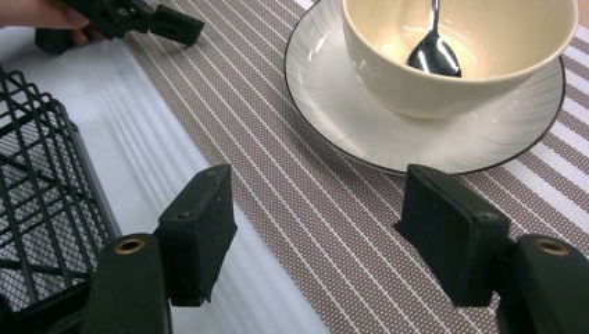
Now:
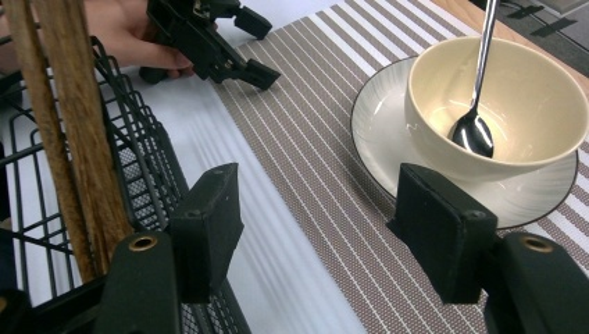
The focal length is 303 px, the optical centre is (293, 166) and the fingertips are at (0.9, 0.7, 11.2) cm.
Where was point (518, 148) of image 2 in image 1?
[492, 64]
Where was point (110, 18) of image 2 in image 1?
out of view
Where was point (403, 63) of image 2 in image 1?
out of view
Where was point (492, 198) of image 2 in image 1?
[466, 137]
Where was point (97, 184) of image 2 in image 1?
out of view
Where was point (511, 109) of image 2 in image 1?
[478, 23]
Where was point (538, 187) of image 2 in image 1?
[516, 117]
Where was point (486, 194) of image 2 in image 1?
[459, 132]
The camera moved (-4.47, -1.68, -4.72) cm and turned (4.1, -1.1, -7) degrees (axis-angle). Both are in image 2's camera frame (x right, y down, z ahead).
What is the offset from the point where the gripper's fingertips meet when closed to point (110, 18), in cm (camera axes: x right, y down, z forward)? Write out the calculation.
Same point in image 1: out of view, so can't triangulate
Depth: about 26.7 cm
Right of the camera: about -16.3 cm
Down from the camera: about -13.2 cm
From the fingertips = (right, down, depth) - fingertips = (-16.3, -13.2, 26.7) - (0.9, 0.7, 11.2) = (-17.2, -13.9, 15.5) cm
If I closed now, would that point be between the fingertips? no
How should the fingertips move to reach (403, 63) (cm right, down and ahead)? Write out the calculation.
Same point in image 1: out of view, so can't triangulate
Depth: about 29.4 cm
Right of the camera = (x - centre x) * depth / focal length = (403 - 293) * 29.4 / 303 = 10.7 cm
Down from the camera = (y - centre y) * depth / focal length = (63 - 166) * 29.4 / 303 = -10.0 cm
From the fingertips = (right, down, depth) - fingertips = (10.7, -10.0, 29.4) - (0.9, 0.7, 11.2) = (9.8, -10.7, 18.2) cm
If I closed now, would that point be between the fingertips? no
